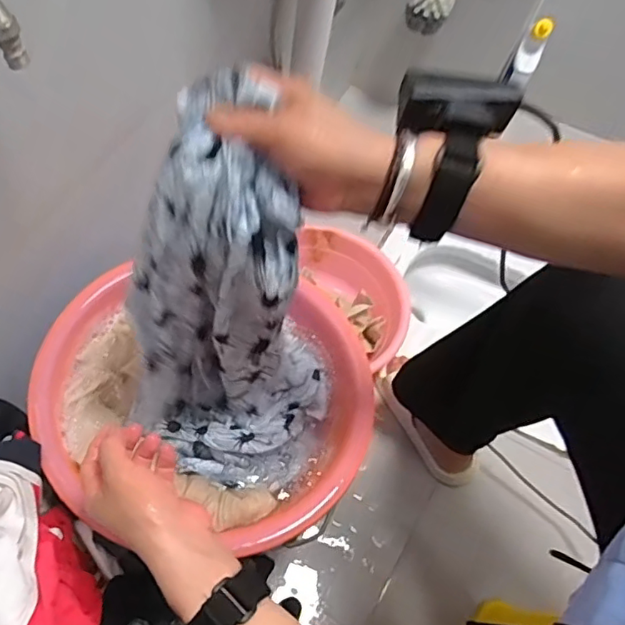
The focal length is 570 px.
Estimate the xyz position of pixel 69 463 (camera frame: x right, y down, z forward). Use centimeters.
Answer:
(-24.1, 14.9, 51.5)

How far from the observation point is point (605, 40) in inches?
52.12

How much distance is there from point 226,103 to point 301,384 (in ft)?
1.075

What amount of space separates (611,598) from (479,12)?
50.94 inches

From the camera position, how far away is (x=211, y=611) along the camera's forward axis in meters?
0.309

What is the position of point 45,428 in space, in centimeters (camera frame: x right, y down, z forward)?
(-27.4, 11.8, 53.5)

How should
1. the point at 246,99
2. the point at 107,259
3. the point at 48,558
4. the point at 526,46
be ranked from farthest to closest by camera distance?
1. the point at 526,46
2. the point at 107,259
3. the point at 48,558
4. the point at 246,99

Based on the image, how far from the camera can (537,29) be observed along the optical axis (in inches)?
45.38

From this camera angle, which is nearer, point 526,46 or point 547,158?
point 547,158

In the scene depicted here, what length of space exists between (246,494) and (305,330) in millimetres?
207

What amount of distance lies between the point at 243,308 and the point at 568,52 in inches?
46.61

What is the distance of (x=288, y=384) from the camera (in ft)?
2.041

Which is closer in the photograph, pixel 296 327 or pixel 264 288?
pixel 264 288

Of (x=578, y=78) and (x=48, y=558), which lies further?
(x=578, y=78)

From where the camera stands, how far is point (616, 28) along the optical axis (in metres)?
1.304

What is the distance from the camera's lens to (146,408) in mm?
570

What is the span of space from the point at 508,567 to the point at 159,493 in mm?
730

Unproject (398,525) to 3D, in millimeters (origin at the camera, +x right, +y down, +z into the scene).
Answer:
(121, 320, 837)

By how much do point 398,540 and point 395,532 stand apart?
1.2cm

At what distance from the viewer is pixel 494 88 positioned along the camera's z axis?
38.8 cm

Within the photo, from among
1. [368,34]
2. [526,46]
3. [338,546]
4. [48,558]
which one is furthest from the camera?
[368,34]

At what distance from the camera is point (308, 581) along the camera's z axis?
76.1cm

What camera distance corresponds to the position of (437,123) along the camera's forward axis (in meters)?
0.381
